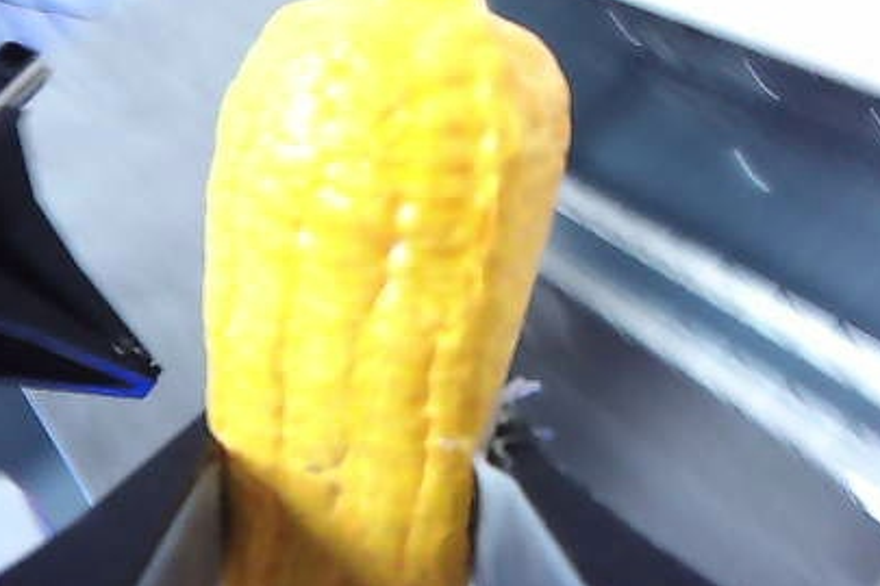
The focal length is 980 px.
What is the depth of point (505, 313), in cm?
10.4
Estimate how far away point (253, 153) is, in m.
0.10
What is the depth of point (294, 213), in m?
0.10
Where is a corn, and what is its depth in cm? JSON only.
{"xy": [374, 315], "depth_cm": 10.0}
